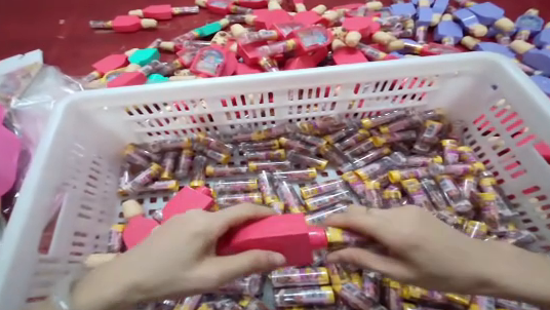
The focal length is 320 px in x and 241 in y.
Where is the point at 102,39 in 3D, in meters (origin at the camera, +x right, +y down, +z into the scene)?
(-0.432, -0.381, 0.741)

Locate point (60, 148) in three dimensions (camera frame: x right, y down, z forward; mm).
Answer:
(-260, -11, 378)

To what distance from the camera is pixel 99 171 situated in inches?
18.85

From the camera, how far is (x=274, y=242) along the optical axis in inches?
10.84

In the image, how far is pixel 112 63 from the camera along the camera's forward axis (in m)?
0.662

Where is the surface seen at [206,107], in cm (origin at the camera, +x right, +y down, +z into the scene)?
(-10.3, -9.5, 47.3)

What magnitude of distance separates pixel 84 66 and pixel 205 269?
0.686 metres

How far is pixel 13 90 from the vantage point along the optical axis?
63.5 centimetres

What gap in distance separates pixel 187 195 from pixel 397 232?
1.035 ft

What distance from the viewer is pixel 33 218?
0.337 m

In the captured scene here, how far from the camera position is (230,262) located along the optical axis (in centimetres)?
25.1

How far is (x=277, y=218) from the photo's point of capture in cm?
27.2

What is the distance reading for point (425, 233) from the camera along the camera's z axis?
26.0cm

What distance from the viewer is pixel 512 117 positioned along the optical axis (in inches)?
17.01
